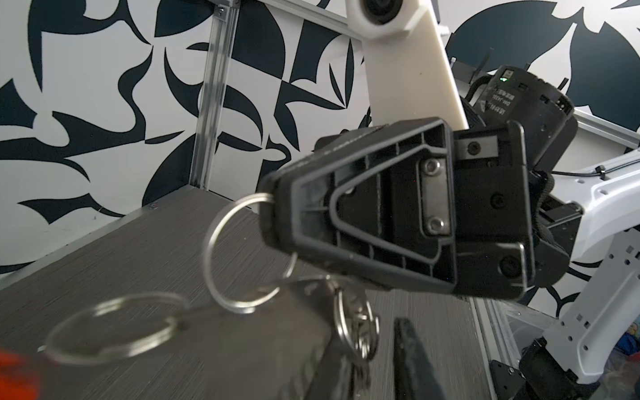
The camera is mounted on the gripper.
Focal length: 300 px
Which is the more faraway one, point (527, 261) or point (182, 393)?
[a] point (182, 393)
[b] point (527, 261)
[a] point (182, 393)
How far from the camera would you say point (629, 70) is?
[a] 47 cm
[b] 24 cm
[a] 47 cm
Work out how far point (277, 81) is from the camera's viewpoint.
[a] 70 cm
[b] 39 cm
[a] 70 cm
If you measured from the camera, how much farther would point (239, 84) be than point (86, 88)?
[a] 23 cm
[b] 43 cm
[a] 23 cm
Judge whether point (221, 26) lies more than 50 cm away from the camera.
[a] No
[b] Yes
[b] Yes
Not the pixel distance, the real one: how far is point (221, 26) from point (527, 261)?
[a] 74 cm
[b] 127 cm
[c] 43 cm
[a] 74 cm
